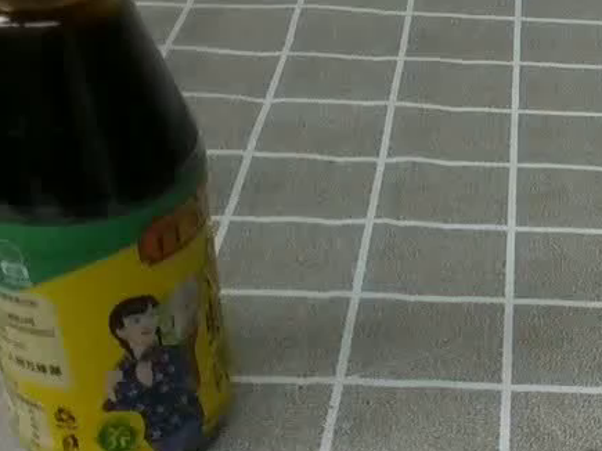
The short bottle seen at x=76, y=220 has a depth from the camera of 28 cm.
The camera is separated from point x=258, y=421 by 35 cm.
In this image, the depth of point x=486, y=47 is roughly 53 cm.
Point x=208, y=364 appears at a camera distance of 33 cm.
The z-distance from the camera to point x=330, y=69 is 52 cm.
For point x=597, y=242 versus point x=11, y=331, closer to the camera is point x=11, y=331.
